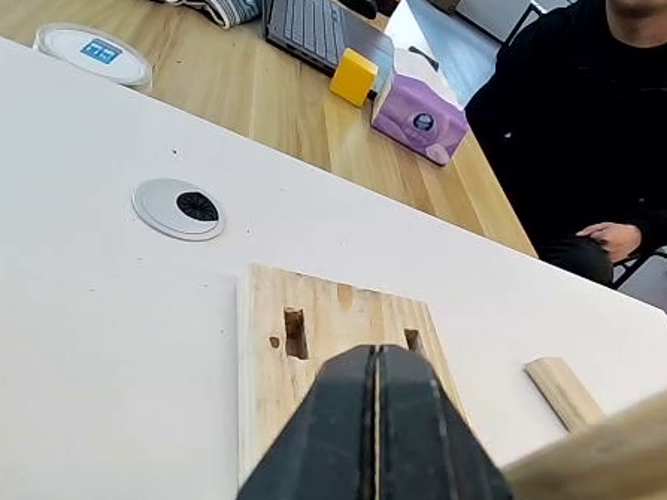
Query: How far does the surface at (x=199, y=127) lie from the point of view of this shot, in m?
Result: About 0.425 m.
Query: Need depth of the surface at (x=605, y=475) from the camera. (Unit: m)
Result: About 0.073 m.
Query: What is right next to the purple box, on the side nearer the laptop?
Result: A yellow block-like object
Query: The blue label near (x=100, y=51) closer than 0.18 m to the lens? Answer yes or no.
Result: No.
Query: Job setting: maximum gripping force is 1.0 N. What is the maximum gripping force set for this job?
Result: 1.0 N
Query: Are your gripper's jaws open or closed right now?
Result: Closed
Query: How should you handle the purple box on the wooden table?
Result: Gently, without crushing its sides
